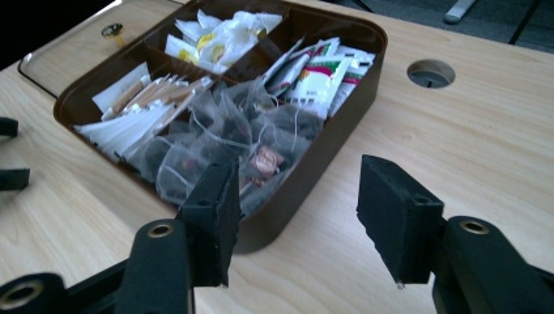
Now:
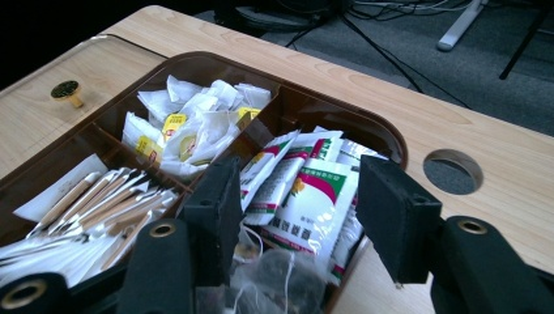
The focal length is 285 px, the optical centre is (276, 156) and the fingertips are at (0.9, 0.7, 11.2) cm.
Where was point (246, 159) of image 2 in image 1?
[263, 69]
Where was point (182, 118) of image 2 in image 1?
[212, 36]
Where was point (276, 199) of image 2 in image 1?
[287, 79]
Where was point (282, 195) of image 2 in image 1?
[292, 78]
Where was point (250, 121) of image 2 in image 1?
[265, 34]
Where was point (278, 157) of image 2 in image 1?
[289, 54]
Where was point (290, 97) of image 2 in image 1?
[299, 21]
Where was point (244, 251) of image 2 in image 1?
[266, 107]
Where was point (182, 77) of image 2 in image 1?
[209, 13]
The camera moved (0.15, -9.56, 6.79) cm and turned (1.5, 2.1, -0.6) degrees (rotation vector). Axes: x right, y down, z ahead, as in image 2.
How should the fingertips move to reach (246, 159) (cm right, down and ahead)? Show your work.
In image 1: (263, 69)
Lens distortion: small
Without the rotation = (263, 69) rotated by (-1.5, -2.1, 0.6) degrees = (254, 77)
Parallax in y = 77 - 159 = -82 px
Pixels from centre = 77 - 156 = -79 px
Depth = (focal length * move down - pixels from centre * move ahead) / parallax = (285 * (-9.56) - (-79) * 6.79) / (-82) = (-2724.6 - (-536.41)) / (-82) = -2188.19 / (-82) = 26.7 cm
Right of the camera = (x - centre x) * depth / focal length = (246 - 276) * 26.7 / 285 = -2.8 cm
Down from the camera = (y - centre y) * depth / focal length = (159 - 156) * 26.7 / 285 = 0.3 cm
Offset = (right, down, depth) - fingertips = (-2.8, 0.3, 26.7) - (0.9, 0.7, 11.2) = (-3.7, -0.4, 15.5) cm
Would closing now pinch that exact spot? no
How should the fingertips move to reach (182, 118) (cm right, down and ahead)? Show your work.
In image 1: (212, 36)
Lens distortion: small
Without the rotation = (212, 36) rotated by (-1.5, -2.1, 0.6) degrees = (203, 43)
Parallax in y = 43 - 118 = -75 px
Pixels from centre = 43 - 156 = -113 px
Depth = (focal length * move down - pixels from centre * move ahead) / parallax = (285 * (-9.56) - (-113) * 6.79) / (-75) = (-2724.6 - (-767.27)) / (-75) = -1957.33 / (-75) = 26.1 cm
Right of the camera = (x - centre x) * depth / focal length = (182 - 276) * 26.1 / 285 = -8.6 cm
Down from the camera = (y - centre y) * depth / focal length = (118 - 156) * 26.1 / 285 = -3.5 cm
Offset = (right, down, depth) - fingertips = (-8.6, -3.5, 26.1) - (0.9, 0.7, 11.2) = (-9.5, -4.2, 14.9) cm
Would closing now pinch that exact spot? no
